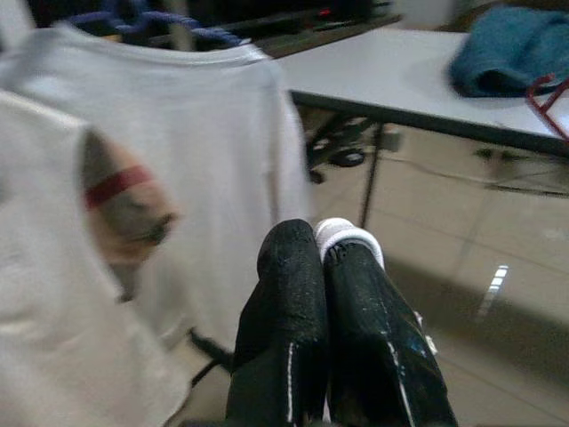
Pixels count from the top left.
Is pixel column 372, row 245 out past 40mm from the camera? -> yes
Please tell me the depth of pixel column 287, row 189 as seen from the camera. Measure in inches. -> 20in
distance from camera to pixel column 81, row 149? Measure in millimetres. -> 304mm
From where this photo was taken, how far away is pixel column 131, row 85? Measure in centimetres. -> 44cm
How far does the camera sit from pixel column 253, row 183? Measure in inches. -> 21in
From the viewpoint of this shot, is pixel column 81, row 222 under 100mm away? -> no
